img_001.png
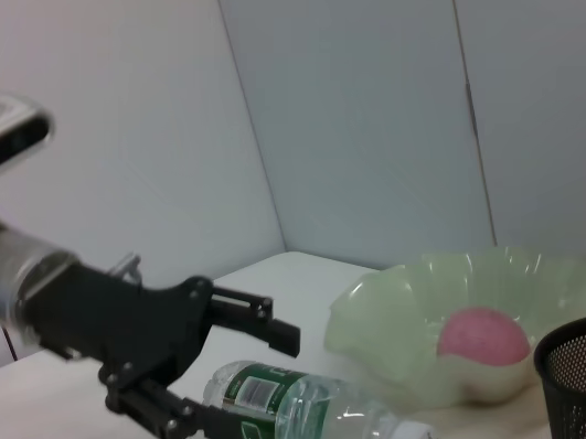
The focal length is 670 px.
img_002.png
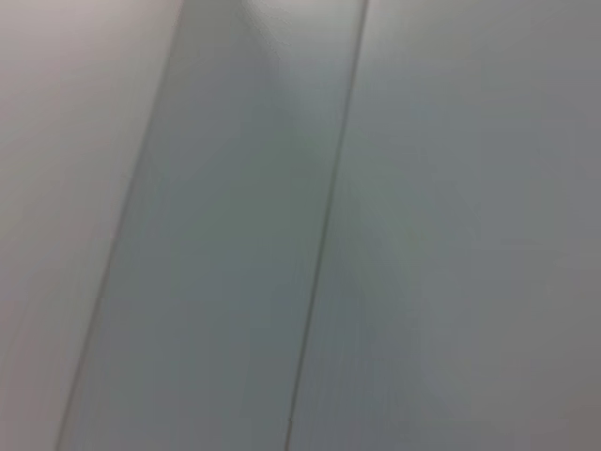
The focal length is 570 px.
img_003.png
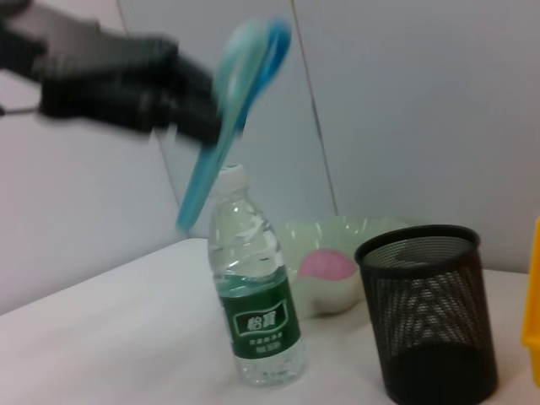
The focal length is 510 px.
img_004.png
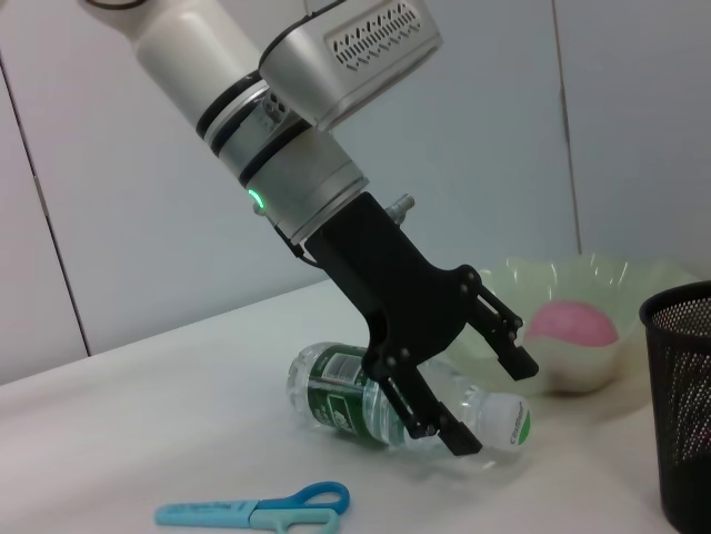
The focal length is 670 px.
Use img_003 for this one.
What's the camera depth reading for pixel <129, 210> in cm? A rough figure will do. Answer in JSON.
{"answer_cm": 93}
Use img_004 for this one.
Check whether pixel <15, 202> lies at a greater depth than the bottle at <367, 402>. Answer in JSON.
{"answer": true}
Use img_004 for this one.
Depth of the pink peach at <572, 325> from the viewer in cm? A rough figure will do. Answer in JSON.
{"answer_cm": 45}
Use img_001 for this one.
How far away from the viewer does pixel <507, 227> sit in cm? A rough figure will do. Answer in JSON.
{"answer_cm": 61}
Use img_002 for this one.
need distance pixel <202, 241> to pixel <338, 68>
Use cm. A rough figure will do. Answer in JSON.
{"answer_cm": 26}
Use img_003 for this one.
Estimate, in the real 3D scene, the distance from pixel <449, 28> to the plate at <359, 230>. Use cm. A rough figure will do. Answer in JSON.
{"answer_cm": 25}
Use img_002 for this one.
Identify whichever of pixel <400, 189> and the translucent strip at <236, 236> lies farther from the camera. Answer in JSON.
{"answer": "translucent strip at <236, 236>"}
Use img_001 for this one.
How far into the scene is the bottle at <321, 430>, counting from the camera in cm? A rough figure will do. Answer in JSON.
{"answer_cm": 41}
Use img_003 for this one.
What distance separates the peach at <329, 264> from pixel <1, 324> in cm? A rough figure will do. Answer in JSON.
{"answer_cm": 52}
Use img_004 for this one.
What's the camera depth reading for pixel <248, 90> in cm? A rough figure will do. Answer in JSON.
{"answer_cm": 34}
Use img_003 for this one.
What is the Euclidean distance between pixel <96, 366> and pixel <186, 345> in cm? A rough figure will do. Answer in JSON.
{"answer_cm": 10}
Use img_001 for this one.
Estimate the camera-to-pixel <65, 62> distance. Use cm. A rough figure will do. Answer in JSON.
{"answer_cm": 81}
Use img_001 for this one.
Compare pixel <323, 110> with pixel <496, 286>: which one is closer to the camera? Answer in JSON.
{"answer": "pixel <496, 286>"}
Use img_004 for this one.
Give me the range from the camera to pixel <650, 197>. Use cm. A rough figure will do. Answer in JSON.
{"answer_cm": 55}
